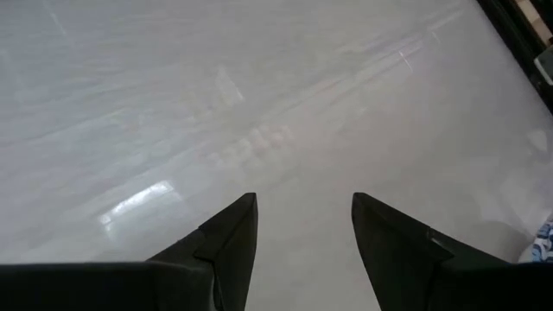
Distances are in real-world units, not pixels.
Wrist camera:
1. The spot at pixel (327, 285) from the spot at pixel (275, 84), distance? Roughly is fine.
roughly 18 centimeters
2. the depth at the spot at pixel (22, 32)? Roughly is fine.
About 19 centimeters.
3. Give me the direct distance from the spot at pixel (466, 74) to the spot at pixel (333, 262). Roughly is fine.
35 centimeters
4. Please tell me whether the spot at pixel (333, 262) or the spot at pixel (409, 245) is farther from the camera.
That's the spot at pixel (333, 262).
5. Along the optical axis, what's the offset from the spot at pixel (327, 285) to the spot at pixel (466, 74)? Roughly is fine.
That's about 18 centimeters.
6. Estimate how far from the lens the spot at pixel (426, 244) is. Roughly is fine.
I'd say 7 centimeters.
